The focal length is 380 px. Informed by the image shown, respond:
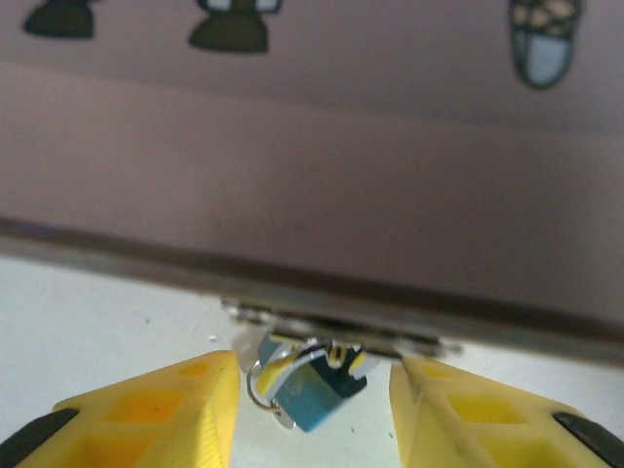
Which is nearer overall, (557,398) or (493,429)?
(493,429)

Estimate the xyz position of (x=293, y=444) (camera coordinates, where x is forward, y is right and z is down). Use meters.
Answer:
(0.110, -0.005, 0.061)

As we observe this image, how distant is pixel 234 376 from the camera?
8.9 centimetres

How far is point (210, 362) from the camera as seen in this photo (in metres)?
0.084

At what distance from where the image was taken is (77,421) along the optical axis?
6.1 cm

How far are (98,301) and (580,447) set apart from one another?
0.124 metres

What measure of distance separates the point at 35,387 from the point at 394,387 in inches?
4.36

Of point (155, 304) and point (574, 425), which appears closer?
point (574, 425)

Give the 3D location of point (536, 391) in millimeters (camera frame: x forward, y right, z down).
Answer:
(104, 62, 43)

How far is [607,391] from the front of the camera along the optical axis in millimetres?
102

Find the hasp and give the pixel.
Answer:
[331, 341]

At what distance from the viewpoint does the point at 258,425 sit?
0.111 meters

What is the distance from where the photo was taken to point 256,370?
0.368 ft

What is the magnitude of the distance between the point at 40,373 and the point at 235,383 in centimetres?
7.4

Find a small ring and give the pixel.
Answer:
(255, 382)

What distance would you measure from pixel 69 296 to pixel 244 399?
0.064 meters

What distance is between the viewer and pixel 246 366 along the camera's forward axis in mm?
113

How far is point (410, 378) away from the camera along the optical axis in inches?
3.06

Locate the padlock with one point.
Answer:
[314,398]

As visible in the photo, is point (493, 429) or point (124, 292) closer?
point (493, 429)
